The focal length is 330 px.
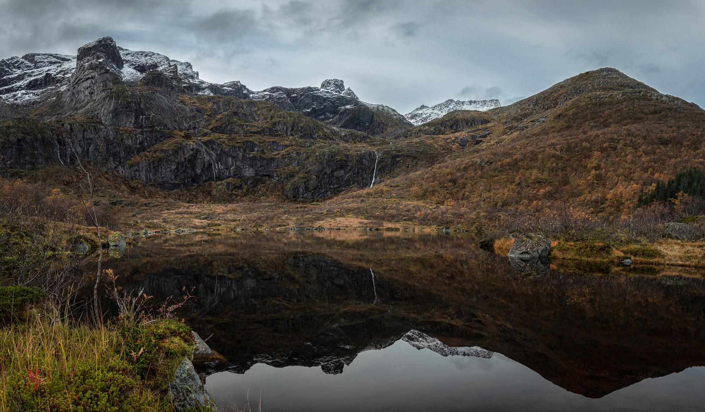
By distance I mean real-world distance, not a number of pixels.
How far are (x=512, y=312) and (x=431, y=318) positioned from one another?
11.8 feet

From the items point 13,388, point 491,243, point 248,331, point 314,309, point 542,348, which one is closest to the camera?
point 13,388

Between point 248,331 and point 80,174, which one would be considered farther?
point 248,331

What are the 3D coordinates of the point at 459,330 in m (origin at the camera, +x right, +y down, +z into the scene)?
(3.91, 4.55, 12.23)

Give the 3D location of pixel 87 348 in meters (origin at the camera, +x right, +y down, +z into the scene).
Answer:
(-5.47, 2.94, 6.90)

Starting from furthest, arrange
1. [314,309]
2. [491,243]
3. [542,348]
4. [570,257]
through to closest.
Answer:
[491,243]
[570,257]
[314,309]
[542,348]

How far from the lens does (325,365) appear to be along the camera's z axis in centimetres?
952

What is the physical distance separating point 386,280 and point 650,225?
28.2 meters

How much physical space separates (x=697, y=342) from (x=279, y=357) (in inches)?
517

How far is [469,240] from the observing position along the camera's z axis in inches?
1953

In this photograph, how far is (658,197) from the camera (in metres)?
51.0

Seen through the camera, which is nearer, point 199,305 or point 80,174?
point 80,174

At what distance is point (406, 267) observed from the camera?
26.9 metres

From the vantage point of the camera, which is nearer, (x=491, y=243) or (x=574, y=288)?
(x=574, y=288)

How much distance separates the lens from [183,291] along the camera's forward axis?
18.5m

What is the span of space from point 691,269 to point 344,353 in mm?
28410

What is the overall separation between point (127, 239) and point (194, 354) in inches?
1992

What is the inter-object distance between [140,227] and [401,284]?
7245 cm

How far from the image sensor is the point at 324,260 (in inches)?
1238

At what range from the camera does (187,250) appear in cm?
3897

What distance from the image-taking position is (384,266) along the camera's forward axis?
2761 cm

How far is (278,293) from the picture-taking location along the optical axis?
18.6m

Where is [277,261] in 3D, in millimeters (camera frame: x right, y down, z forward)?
(-6981, 5155, 31078)
